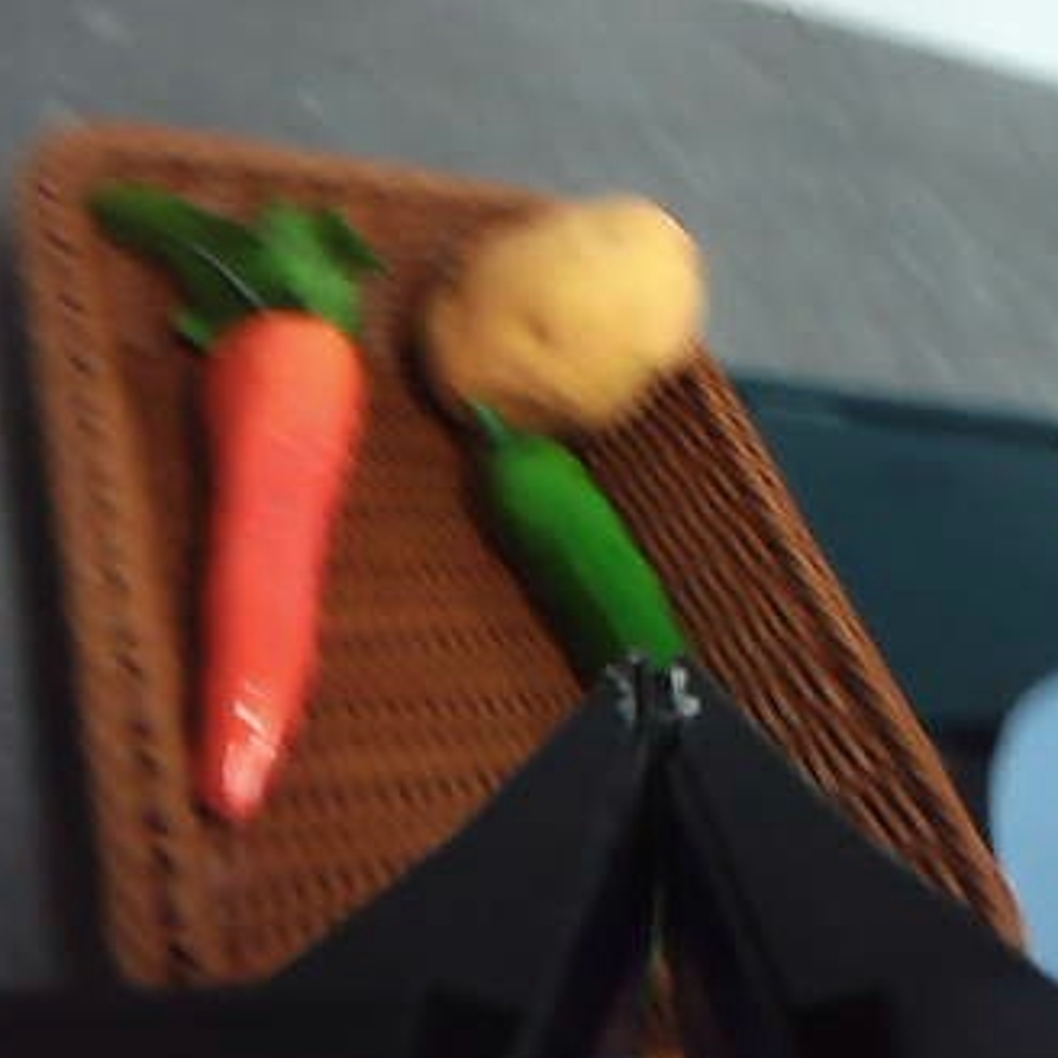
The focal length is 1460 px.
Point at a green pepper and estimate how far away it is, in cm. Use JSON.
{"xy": [572, 543], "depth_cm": 39.2}
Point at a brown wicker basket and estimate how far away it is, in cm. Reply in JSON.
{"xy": [120, 608], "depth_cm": 28.7}
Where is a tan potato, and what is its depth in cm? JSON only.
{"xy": [562, 311], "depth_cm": 40.8}
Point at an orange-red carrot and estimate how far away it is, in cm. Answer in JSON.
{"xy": [269, 543], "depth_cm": 34.1}
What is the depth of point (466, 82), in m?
0.637
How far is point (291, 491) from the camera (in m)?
0.354
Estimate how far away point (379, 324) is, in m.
0.456
